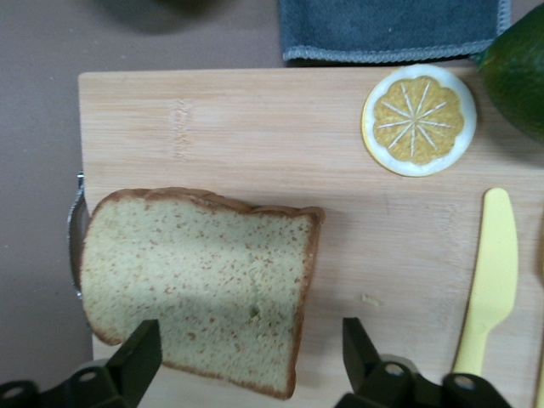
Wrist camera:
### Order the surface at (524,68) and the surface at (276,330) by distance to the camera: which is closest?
The surface at (524,68)

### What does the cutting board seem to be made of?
It seems to be made of wood.

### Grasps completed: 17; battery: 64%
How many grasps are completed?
17 grasps

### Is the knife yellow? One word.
Yes

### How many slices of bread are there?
There is one slice of bread.

